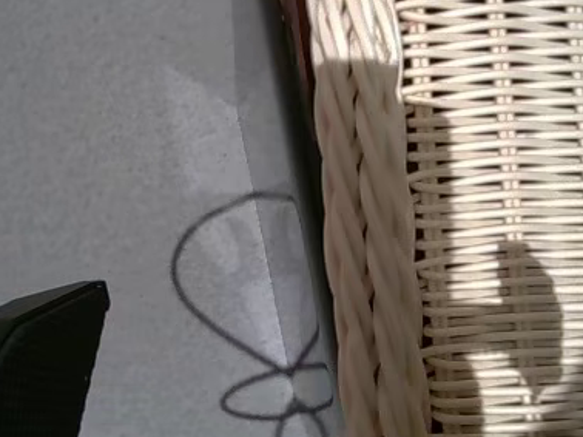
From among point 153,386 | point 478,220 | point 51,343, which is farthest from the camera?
point 153,386

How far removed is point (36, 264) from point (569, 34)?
500 millimetres

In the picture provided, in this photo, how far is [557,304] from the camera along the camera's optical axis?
0.574 feet

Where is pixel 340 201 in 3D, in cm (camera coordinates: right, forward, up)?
(1.0, 12.3, 0.3)

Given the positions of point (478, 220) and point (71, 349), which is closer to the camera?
point (71, 349)

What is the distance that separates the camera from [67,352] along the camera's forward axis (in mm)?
95

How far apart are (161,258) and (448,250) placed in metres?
0.404

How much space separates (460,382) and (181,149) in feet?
1.375

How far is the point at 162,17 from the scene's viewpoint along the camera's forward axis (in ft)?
1.805

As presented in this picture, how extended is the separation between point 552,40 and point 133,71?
440mm

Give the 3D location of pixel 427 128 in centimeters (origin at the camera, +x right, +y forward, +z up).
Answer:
(4.0, 17.7, 2.6)

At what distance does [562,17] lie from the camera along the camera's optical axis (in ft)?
0.593

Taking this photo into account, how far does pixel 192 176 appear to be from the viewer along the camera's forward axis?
54.5 cm

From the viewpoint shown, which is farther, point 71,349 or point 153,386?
point 153,386

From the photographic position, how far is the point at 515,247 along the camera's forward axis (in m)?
0.175

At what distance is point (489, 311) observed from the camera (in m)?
0.175

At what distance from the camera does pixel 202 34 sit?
1.792 ft

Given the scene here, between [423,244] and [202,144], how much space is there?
396mm

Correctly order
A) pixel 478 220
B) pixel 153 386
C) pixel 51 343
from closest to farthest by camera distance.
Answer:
pixel 51 343, pixel 478 220, pixel 153 386

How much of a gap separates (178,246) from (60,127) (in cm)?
15.5

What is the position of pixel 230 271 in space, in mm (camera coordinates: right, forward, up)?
(-54, 537, -47)

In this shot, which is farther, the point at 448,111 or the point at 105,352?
the point at 105,352

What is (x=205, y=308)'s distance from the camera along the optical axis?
537 millimetres
